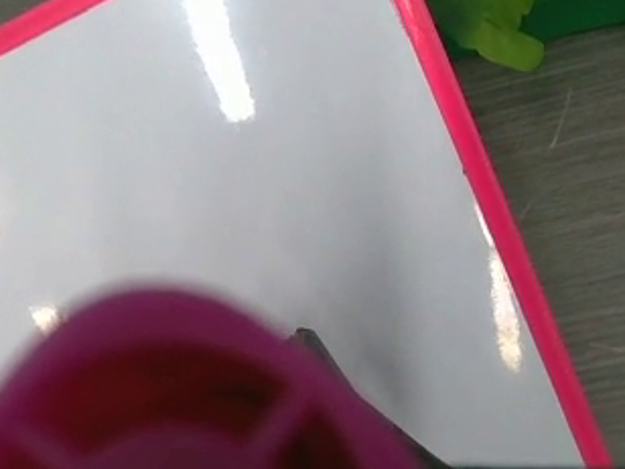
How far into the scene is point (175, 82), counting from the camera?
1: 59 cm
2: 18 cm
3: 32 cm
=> 2: 18 cm
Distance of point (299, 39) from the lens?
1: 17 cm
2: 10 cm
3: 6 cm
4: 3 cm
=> 1: 17 cm
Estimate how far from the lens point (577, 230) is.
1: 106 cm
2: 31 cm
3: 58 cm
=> 2: 31 cm
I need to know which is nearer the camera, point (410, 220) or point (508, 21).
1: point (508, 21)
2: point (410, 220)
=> 2: point (410, 220)
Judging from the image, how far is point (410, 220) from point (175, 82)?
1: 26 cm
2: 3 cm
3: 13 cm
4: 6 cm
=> 4: 6 cm
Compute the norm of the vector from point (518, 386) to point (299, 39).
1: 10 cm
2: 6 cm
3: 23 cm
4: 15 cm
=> 1: 10 cm
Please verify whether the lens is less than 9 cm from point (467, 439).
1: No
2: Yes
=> 1: No
